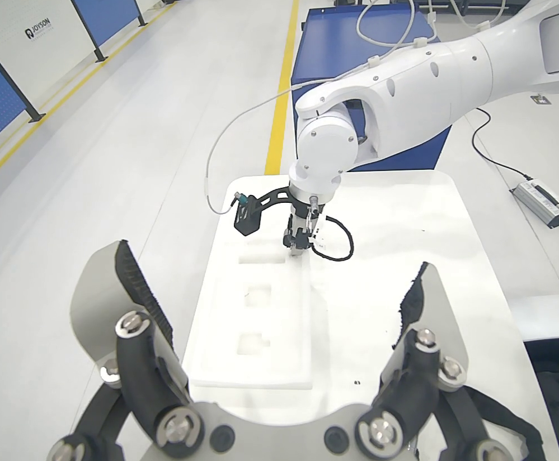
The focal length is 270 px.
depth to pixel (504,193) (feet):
5
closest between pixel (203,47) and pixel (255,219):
pixel (255,219)
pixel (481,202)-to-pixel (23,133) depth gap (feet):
4
